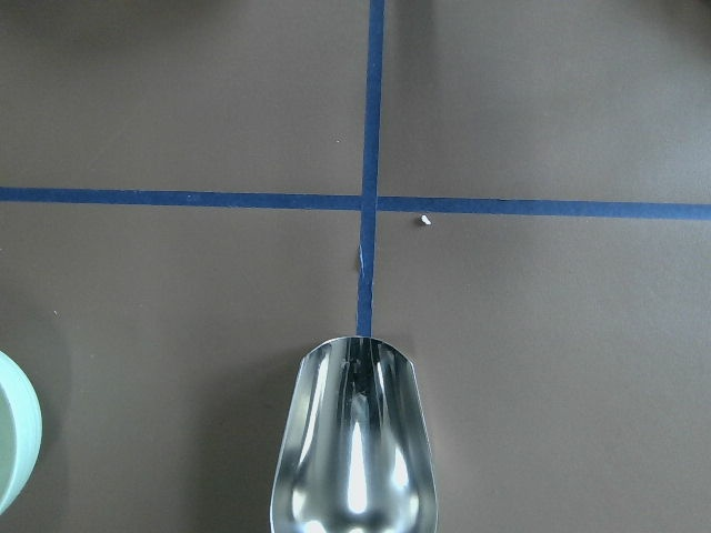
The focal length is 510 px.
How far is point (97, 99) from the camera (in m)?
0.359
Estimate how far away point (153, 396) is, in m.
0.348
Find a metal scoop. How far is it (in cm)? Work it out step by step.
Pixel: (322, 485)
Edges: (284, 434), (426, 434)
Span in pixels = 426 - 284 = 142 px
Actual span ≈ 8.8 cm
Distance from the camera = focal length × actual span / span in pixels = 510 × 8.8 / 142 = 31.6 cm
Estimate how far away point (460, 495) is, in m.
0.335
